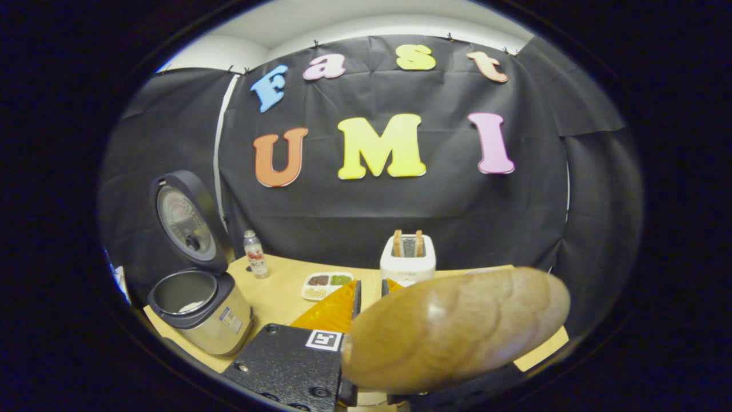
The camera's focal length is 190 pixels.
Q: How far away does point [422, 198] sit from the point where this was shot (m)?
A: 0.686m.
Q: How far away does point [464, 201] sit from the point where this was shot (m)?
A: 0.642m.
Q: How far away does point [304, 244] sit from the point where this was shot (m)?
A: 0.784m.
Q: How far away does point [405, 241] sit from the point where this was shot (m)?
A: 0.460m.
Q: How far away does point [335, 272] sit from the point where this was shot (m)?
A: 0.597m.
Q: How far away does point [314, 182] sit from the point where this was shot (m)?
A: 0.754m.
